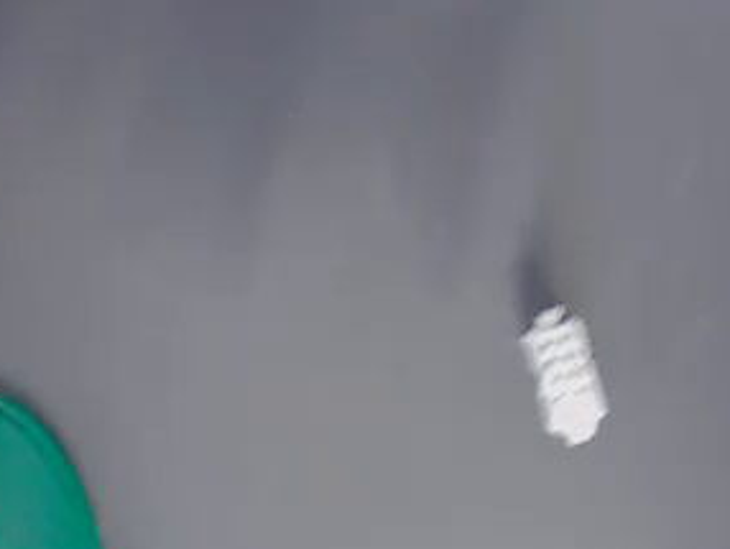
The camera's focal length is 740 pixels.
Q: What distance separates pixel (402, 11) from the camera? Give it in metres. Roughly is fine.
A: 0.19
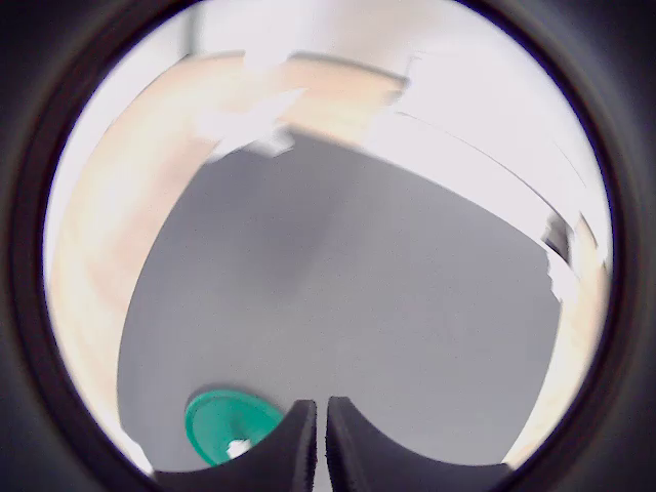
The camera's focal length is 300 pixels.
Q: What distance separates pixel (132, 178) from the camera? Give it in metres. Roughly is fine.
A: 0.21
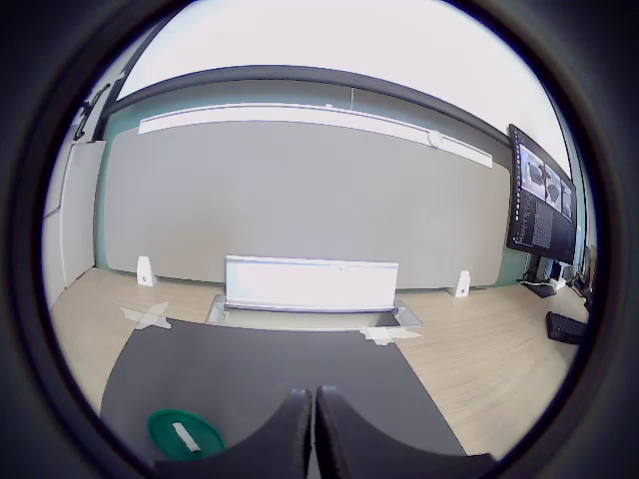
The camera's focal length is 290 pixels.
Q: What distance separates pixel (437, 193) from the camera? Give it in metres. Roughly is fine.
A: 0.50
